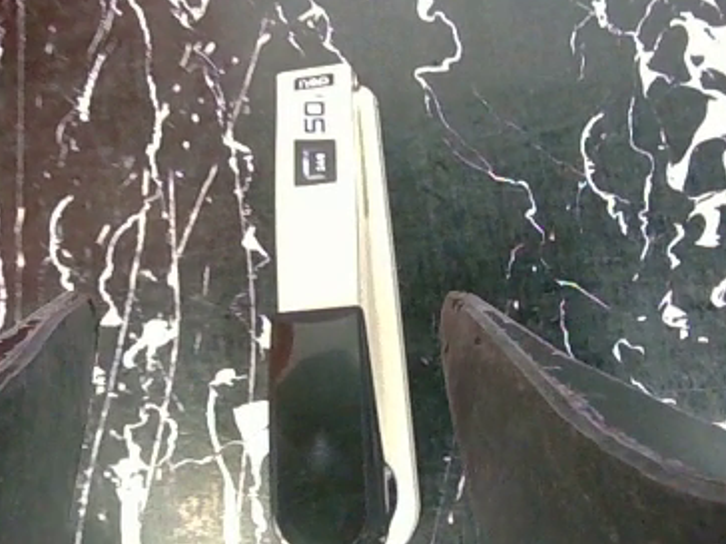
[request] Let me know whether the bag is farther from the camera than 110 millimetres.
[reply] bag not visible
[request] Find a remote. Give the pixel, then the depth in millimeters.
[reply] no remote in this image
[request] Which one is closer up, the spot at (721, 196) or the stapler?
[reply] the stapler
